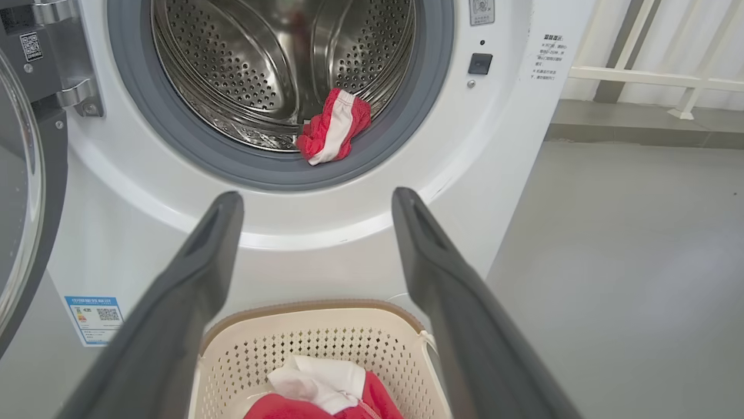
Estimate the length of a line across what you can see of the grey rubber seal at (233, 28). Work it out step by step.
True span: about 32.6 cm
Opposite edges: (108, 28), (453, 28)
Span in the image = 453 - 108 = 345 px
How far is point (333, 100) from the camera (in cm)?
46.9
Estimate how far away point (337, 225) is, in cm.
47.9
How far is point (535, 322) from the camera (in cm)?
67.6
